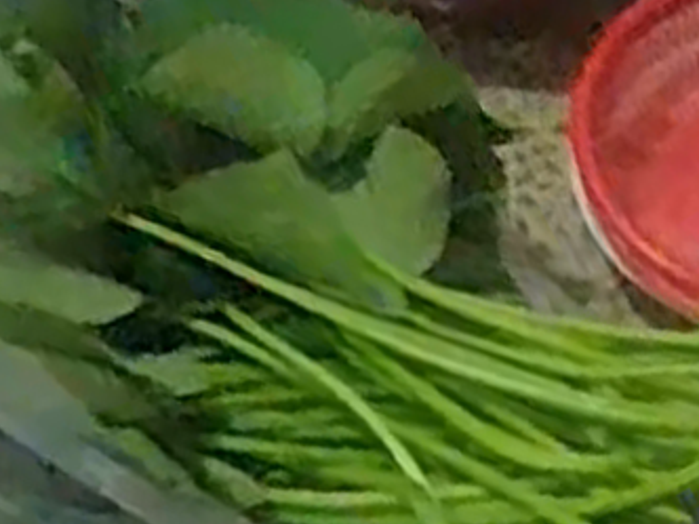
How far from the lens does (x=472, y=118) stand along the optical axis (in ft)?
1.91

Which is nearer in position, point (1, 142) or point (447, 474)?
point (447, 474)

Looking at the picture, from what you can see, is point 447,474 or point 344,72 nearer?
point 447,474

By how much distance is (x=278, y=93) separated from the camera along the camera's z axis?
576 mm

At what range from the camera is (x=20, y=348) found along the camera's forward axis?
1.692 feet

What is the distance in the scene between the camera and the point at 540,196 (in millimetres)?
692

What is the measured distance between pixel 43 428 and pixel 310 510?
0.09 meters

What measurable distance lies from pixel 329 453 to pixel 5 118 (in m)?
0.16

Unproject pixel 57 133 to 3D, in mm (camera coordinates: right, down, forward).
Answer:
(-101, -45, 589)

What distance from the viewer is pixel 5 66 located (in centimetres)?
57.4

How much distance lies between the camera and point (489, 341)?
56.1 centimetres

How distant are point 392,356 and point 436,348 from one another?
0.053 feet

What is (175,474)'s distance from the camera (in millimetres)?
519

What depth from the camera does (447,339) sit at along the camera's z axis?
1.847 ft

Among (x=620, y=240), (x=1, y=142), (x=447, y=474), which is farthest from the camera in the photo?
(x=620, y=240)

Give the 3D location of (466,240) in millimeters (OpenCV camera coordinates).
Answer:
(42, -8, 584)

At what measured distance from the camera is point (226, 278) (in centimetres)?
58.0

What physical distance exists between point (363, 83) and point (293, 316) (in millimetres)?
86

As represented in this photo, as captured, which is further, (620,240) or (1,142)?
(620,240)

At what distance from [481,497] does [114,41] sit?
218 millimetres

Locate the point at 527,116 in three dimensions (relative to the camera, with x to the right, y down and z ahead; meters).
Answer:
(0.078, -0.064, 0.711)

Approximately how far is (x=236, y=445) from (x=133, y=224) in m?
0.09

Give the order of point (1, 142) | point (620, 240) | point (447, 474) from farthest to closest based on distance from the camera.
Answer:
point (620, 240)
point (1, 142)
point (447, 474)
